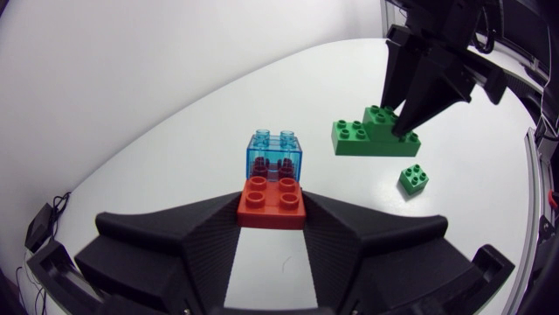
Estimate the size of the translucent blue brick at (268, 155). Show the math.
True size ~ 3.1 cm
Opposite edges: (246, 155), (301, 155)
Apparent size = 301 - 246 = 55 px
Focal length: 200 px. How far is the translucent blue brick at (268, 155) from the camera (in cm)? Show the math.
Distance from the camera = focal length * true size / apparent size = 200 * 3.1 / 55 = 11.3 cm
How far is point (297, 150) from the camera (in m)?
0.11
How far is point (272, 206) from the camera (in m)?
0.09
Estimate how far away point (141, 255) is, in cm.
3.3
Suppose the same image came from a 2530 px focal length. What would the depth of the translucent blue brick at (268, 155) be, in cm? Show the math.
Distance from the camera = focal length * true size / apparent size = 2530 * 3.1 / 55 = 142.6 cm
